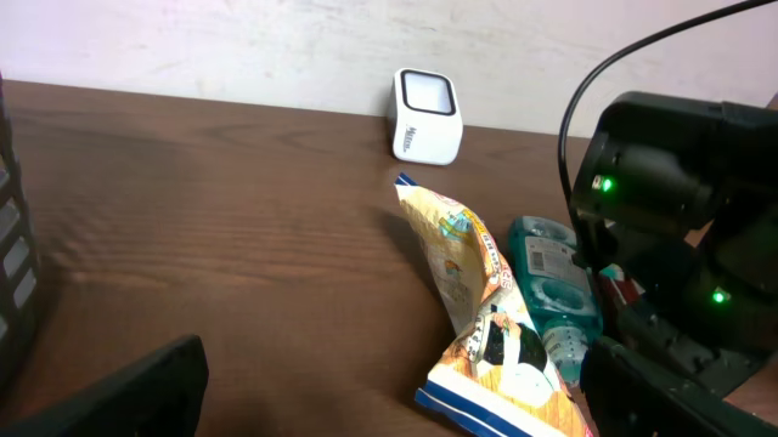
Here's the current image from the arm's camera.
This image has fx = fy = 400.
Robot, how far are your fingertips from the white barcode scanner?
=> approximately 17.2 in
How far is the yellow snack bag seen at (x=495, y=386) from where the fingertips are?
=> approximately 4.8 in
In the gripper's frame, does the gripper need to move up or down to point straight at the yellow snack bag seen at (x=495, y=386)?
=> down
